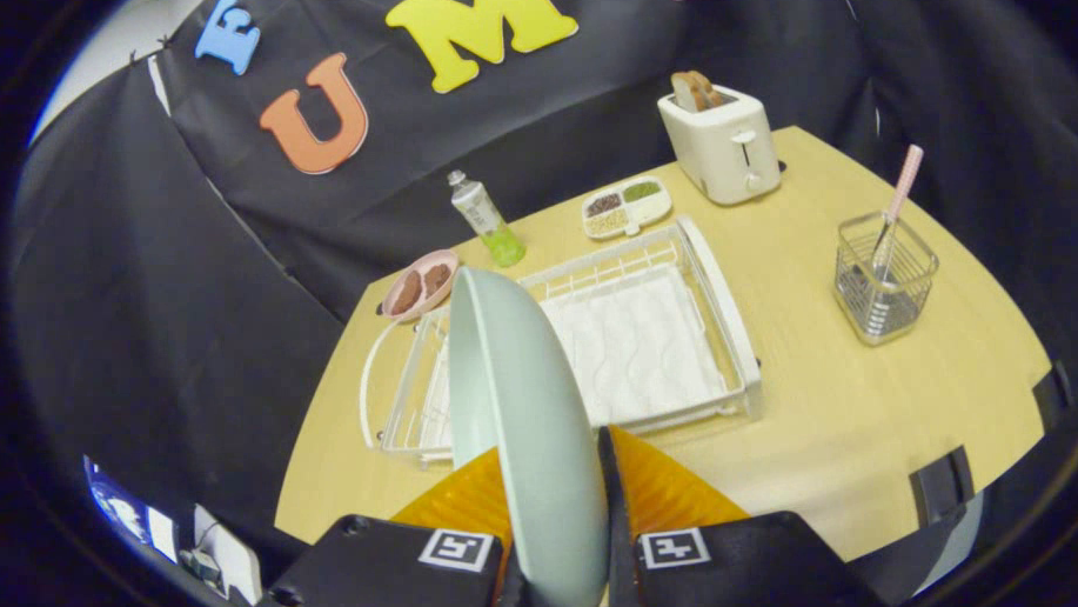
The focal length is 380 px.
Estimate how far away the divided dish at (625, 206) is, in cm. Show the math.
Actual size: about 17.4 cm
Opposite edges: (582, 221), (671, 195)
Apparent size = sqrt((671 - 582)^2 + (221 - 195)^2) = 93 px
Distance from the camera = focal length * actual size / apparent size = 380 * 17.4 / 93 = 71.1 cm
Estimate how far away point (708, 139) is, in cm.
49.4
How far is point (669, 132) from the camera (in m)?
0.658
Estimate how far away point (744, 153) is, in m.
0.491
